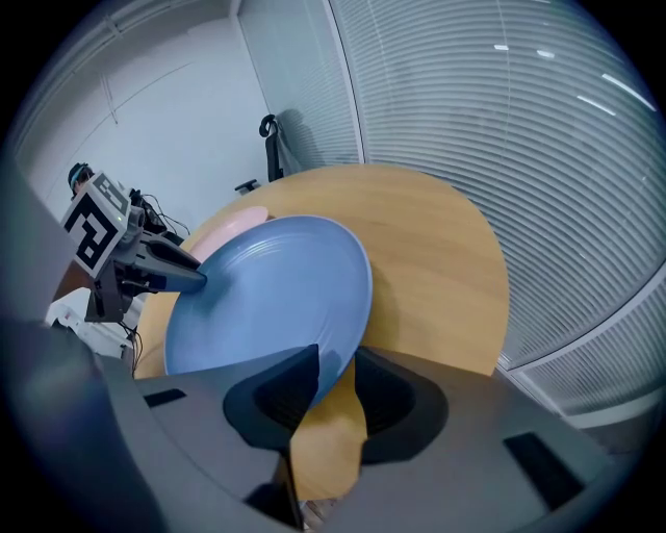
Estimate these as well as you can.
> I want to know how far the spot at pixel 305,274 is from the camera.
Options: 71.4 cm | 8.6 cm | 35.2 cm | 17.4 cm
17.4 cm
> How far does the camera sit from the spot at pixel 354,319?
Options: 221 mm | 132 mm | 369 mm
132 mm
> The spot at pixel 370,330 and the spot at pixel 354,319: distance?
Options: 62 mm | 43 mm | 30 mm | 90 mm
43 mm
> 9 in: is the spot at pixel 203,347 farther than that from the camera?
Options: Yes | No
No
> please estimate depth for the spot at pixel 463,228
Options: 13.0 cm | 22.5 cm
22.5 cm
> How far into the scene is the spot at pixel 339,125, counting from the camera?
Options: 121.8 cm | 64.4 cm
64.4 cm
